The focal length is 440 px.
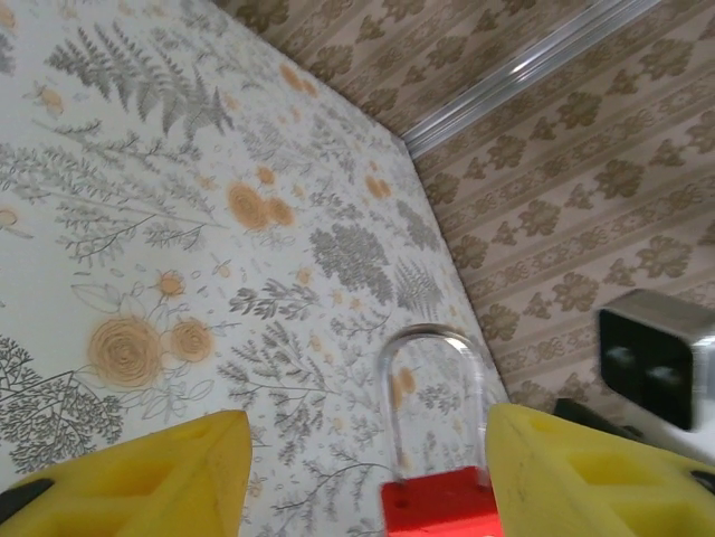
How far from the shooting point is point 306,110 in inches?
21.91

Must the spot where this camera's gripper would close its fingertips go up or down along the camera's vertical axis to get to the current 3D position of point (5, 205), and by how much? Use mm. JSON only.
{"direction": "up", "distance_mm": 67}

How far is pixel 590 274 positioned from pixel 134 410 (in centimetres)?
69.0

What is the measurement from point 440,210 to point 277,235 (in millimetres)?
535

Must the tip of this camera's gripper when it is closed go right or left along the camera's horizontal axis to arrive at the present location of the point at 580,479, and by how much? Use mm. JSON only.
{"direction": "right", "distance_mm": 30}

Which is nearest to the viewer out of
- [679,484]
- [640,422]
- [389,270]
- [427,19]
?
[679,484]

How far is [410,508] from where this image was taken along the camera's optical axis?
0.432 feet

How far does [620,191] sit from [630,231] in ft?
0.216

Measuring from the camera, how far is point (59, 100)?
0.884ft

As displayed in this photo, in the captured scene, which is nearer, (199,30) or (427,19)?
(199,30)

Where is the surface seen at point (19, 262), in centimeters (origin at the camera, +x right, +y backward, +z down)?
(-16.8, -21.1, -0.3)

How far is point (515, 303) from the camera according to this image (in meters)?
0.766

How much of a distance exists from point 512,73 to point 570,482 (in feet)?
2.805

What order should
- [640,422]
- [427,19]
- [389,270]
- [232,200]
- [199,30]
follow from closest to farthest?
[640,422] → [232,200] → [199,30] → [389,270] → [427,19]

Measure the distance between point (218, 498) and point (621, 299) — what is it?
16.5cm

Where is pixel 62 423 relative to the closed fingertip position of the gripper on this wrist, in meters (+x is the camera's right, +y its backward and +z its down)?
(-0.138, -0.103, 0.036)

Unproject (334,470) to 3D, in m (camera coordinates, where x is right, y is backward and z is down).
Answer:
(-0.020, -0.322, 0.149)

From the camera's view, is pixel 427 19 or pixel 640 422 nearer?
pixel 640 422

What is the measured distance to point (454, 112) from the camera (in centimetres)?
84.1

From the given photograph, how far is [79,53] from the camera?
298 millimetres

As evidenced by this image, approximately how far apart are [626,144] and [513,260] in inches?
10.03

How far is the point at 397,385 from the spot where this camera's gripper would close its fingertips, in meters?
0.364

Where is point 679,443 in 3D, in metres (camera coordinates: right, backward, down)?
(0.127, -0.171, 0.069)

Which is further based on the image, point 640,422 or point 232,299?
point 232,299

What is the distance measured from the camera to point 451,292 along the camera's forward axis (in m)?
0.704

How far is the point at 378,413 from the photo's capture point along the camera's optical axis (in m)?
0.397

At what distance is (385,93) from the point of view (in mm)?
756
